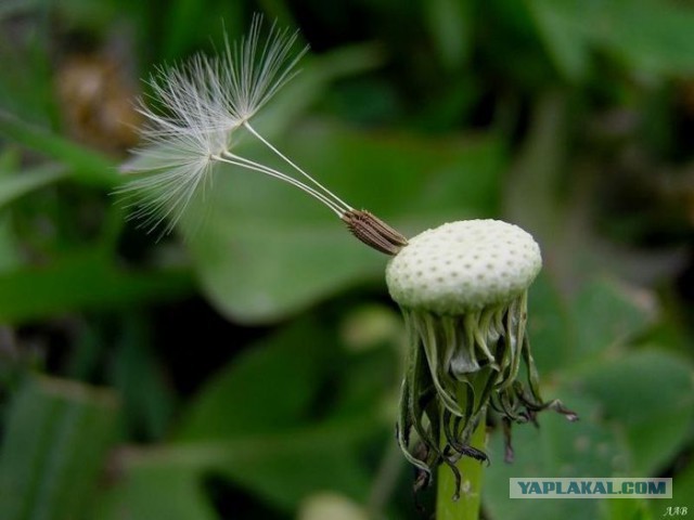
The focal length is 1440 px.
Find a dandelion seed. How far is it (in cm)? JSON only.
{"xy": [214, 129], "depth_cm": 6.6}
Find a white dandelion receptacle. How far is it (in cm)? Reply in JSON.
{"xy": [464, 337], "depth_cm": 5.7}
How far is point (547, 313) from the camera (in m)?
0.080
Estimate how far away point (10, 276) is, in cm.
8.4
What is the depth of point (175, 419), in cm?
9.1
